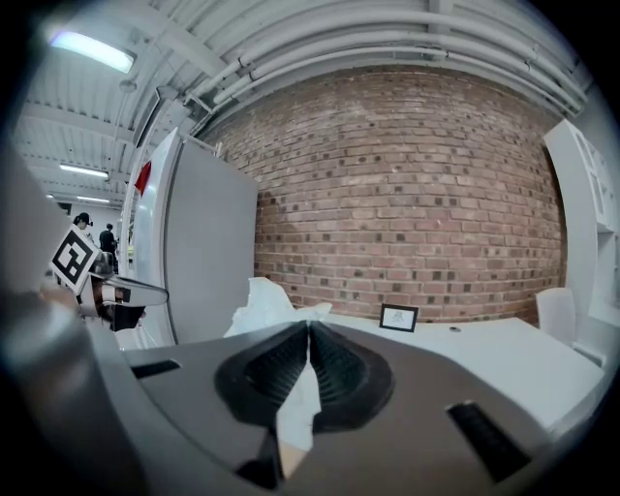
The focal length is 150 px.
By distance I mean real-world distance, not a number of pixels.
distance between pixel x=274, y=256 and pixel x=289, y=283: 18.6 cm
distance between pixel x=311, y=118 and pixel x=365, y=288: 111.7 cm
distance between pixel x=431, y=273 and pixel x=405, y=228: 25.2 cm
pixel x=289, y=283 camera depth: 83.1 cm
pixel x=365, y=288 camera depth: 68.5 cm
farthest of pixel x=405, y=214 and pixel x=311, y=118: pixel x=311, y=118
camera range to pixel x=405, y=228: 62.2 cm
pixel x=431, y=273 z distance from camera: 57.4 cm
